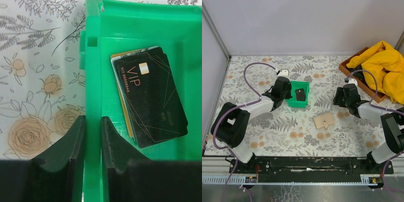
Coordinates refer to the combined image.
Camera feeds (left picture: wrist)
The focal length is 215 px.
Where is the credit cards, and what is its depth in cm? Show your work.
Position in the image: (149, 97)
Endpoints: (138, 50), (161, 141)
Apparent size = sqrt((161 - 138)^2 + (141 - 50)^2) = 94 px
True size: about 9.1 cm
Distance from the camera = focal length * true size / apparent size = 215 * 9.1 / 94 = 20.8 cm
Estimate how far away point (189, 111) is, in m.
0.211
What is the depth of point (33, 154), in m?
0.206
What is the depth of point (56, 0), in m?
0.220
